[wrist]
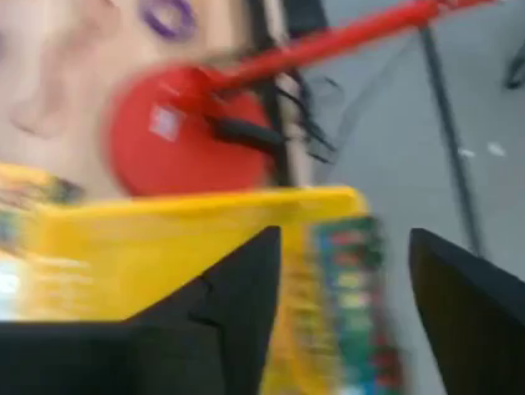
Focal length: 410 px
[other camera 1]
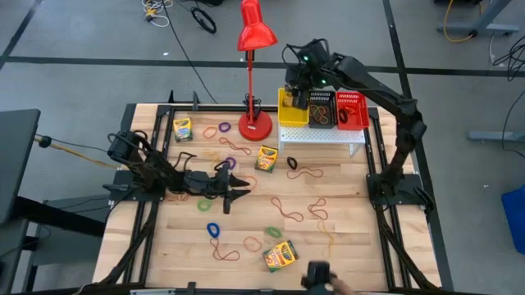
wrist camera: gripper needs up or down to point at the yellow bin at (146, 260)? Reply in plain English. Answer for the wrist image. Down from the camera's view.
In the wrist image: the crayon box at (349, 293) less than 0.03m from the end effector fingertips No
